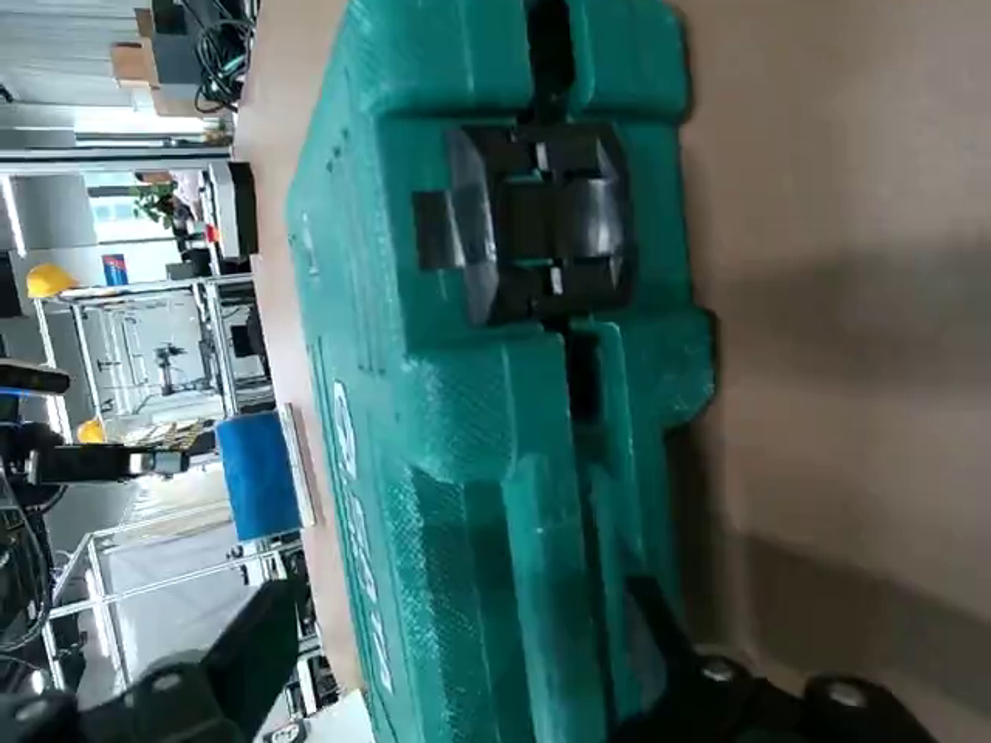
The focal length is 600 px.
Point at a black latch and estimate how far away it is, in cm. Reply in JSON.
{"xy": [534, 217], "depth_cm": 13.9}
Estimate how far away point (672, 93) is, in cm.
15.8
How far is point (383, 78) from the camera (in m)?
0.130
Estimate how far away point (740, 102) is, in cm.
15.1
